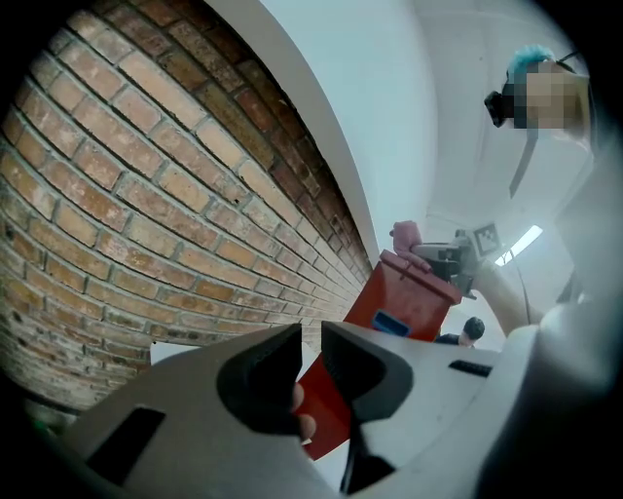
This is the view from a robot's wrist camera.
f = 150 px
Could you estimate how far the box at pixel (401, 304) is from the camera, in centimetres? 26.5 cm
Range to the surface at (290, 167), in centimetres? 36.8 cm
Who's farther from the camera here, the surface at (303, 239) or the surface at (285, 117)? The surface at (303, 239)
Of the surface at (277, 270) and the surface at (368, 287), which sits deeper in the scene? The surface at (277, 270)
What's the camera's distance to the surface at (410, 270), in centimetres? 27.3 cm
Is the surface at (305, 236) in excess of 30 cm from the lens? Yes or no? Yes
